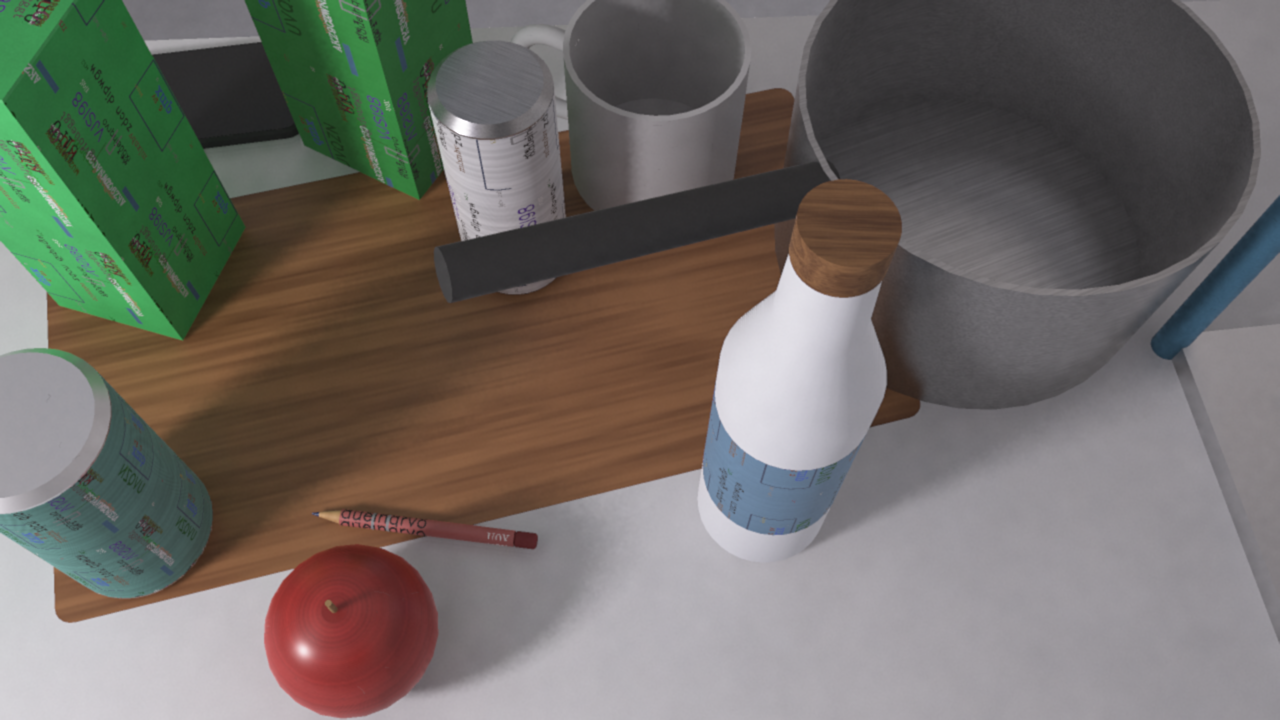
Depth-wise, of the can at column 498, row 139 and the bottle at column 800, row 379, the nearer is the bottle.
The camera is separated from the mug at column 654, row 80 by 611 mm.
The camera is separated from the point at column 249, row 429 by 534 mm.
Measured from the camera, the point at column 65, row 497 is 398 mm away.
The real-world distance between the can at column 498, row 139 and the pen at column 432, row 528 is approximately 178 mm.
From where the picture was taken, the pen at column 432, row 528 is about 505 mm away.
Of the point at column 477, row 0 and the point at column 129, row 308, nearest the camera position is the point at column 129, row 308.
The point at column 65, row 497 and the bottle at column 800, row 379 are 265 mm apart.
